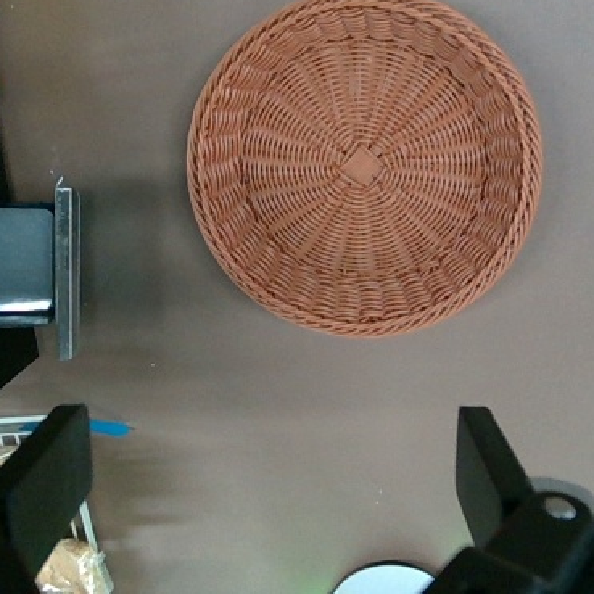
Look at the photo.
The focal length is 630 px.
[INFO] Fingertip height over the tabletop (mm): 420
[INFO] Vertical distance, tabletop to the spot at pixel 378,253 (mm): 16
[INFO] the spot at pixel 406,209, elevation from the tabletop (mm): 16
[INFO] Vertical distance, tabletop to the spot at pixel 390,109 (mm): 17
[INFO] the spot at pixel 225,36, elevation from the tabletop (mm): 0
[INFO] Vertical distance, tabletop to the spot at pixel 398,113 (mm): 17
